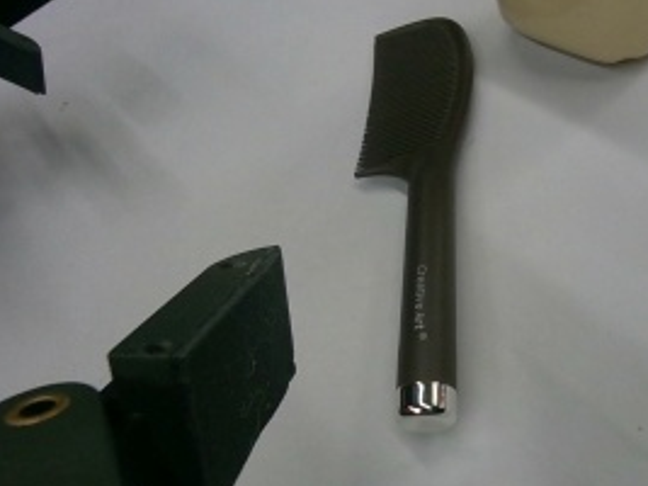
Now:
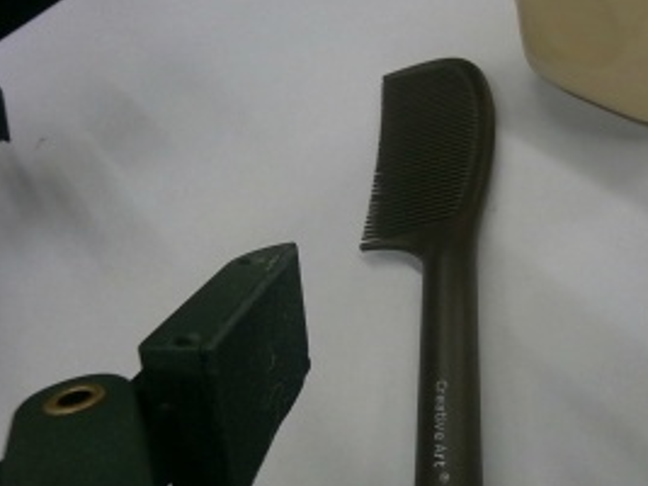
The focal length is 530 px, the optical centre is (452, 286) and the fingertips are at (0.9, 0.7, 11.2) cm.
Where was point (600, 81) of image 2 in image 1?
[561, 26]
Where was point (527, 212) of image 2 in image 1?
[500, 142]
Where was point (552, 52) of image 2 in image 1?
[521, 4]
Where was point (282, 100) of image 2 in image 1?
[285, 61]
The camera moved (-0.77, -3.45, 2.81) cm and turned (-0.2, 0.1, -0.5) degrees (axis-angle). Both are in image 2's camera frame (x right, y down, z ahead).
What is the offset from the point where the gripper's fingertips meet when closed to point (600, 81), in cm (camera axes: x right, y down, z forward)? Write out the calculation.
Match in image 1: (561, 26)
Lens distortion: small
Corrected for the turn = (561, 26) rotated by (0.2, -0.1, 0.5) degrees = (562, 25)
Shift in y = 25 − 81 = -56 px
Pixels from centre = 25 − 286 = -261 px
Depth = (focal length × move down − pixels from centre × move ahead) / shift = (530 × (-3.45) − (-261) × 2.81) / (-56) = (-1828.5 − (-733.41)) / (-56) = -1095.09 / (-56) = 19.6 cm
Right of the camera = (x − centre x) × depth / focal length = (600 − 452) × 19.6 / 530 = 5.5 cm
Down from the camera = (y − centre y) × depth / focal length = (81 − 286) × 19.6 / 530 = -7.6 cm
Offset = (right, down, depth) − fingertips = (5.5, -7.6, 19.6) − (0.9, 0.7, 11.2) = (4.6, -8.3, 8.4) cm
Between the fingers? no
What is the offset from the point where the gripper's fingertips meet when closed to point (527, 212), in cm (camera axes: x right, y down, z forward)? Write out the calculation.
Match in image 1: (500, 142)
Lens distortion: small
Corrected for the turn = (500, 142) rotated by (0.2, -0.1, 0.5) degrees = (500, 140)
Shift in y = 140 − 212 = -72 px
Pixels from centre = 140 − 286 = -146 px
Depth = (focal length × move down − pixels from centre × move ahead) / shift = (530 × (-3.45) − (-146) × 2.81) / (-72) = (-1828.5 − (-410.26)) / (-72) = -1418.24 / (-72) = 19.7 cm
Right of the camera = (x − centre x) × depth / focal length = (527 − 452) × 19.7 / 530 = 2.8 cm
Down from the camera = (y − centre y) × depth / focal length = (212 − 286) × 19.7 / 530 = -2.8 cm
Offset = (right, down, depth) − fingertips = (2.8, -2.8, 19.7) − (0.9, 0.7, 11.2) = (1.9, -3.5, 8.5) cm
Between the fingers? no
